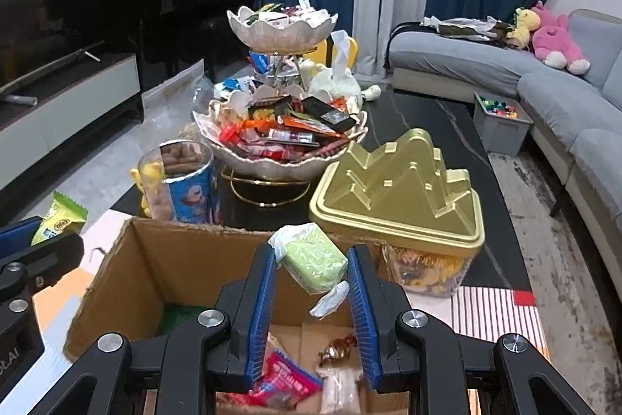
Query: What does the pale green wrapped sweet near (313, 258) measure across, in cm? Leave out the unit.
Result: 1.9
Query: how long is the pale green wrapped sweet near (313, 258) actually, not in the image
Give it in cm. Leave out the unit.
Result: 2.9
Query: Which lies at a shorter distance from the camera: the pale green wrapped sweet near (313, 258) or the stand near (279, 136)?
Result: pale green wrapped sweet
